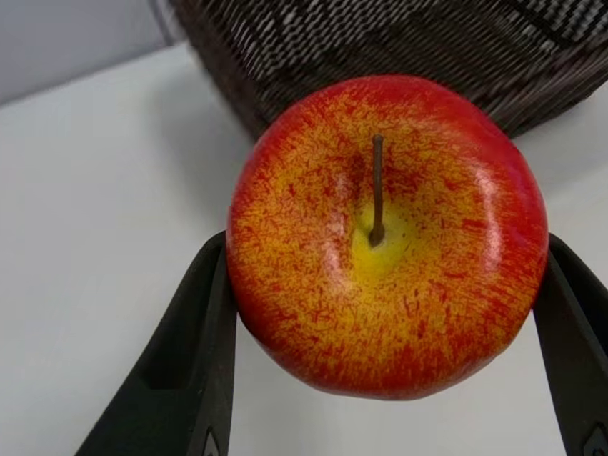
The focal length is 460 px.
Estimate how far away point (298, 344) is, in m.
0.095
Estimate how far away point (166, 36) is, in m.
0.414
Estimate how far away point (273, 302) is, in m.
0.096
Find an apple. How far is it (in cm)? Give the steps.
Location: (381, 316)
Opposite edges: (387, 76), (387, 398)
Apparent span = 398 - 76 = 322 px
Physical span: about 7.0 cm
Distance = focal length * physical span / apparent span = 460 * 7.0 / 322 = 10.0 cm
